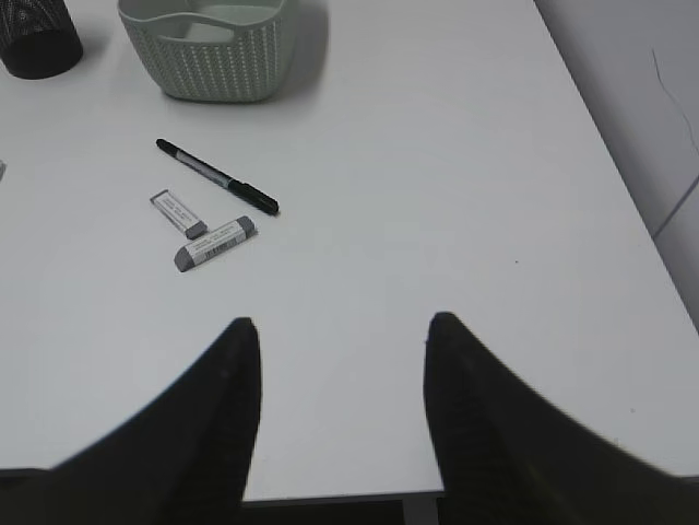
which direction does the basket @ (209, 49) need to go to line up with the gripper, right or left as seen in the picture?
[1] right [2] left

1

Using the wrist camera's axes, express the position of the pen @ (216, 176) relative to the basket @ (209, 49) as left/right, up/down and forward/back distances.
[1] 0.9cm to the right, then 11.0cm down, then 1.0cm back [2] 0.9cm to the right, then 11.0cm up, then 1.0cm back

1

